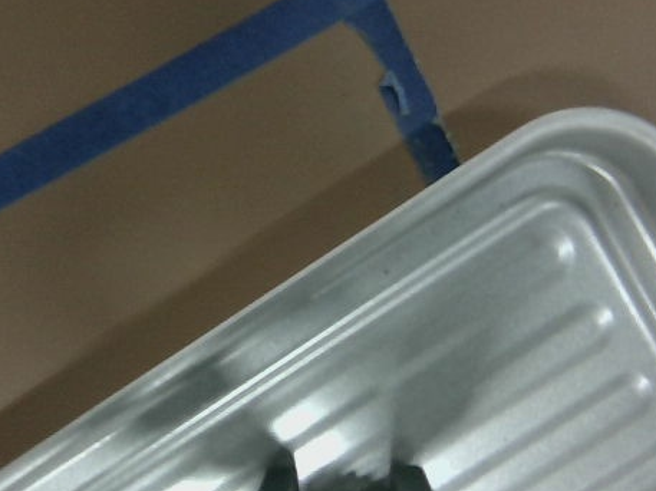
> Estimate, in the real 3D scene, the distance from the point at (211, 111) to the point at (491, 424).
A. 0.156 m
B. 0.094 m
B
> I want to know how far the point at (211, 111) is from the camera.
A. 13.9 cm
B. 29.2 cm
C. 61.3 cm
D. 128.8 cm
A
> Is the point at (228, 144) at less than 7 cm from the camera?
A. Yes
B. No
B
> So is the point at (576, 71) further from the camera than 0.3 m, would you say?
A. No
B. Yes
A
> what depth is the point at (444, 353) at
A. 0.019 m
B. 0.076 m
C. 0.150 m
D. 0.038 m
C
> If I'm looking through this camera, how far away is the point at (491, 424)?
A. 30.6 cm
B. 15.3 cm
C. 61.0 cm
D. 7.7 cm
B
